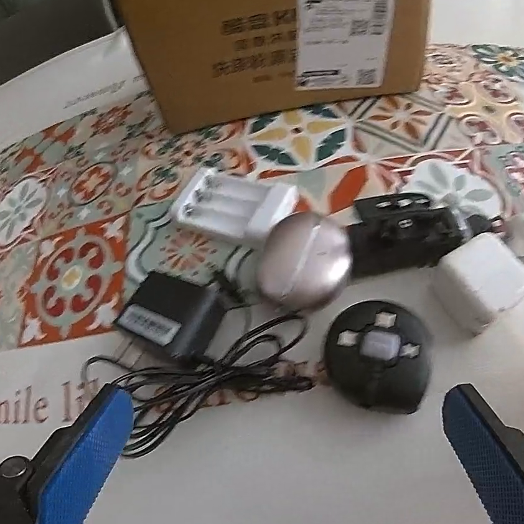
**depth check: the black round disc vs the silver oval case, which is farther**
the silver oval case

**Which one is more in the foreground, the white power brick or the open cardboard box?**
the white power brick

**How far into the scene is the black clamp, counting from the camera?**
about 20.4 cm

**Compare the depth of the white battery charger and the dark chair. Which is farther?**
the dark chair

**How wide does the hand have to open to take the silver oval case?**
about 5.0 cm

